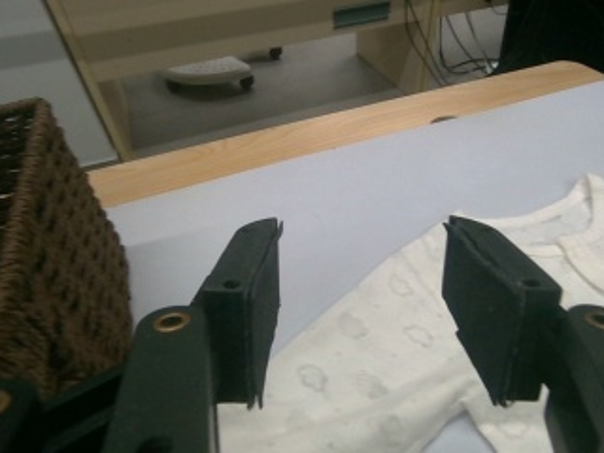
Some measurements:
camera to the point at x=563, y=402 distance pls
Roughly is fine. Tell me briefly.

Around 6cm.

Work out how far the point at x=289, y=219 is from the point at x=529, y=314. Roughly is fine. Tell me briefly.

roughly 26cm

I want to know how far the point at x=231, y=344 is from the camera. Roughly is fine. Tell me briefly.

It's about 7cm away.

Checking: how far is the point at x=529, y=314 from my camera right now? Roughly is fine. Tell me briefly.

About 7cm.

Give the 3D distance separating the point at x=518, y=161 and the point at x=251, y=189. Roughly is fine. Tell me briefly.

Best guess: 24cm.

Is it more than 20cm from the camera to the point at x=289, y=219? Yes or no?

Yes.

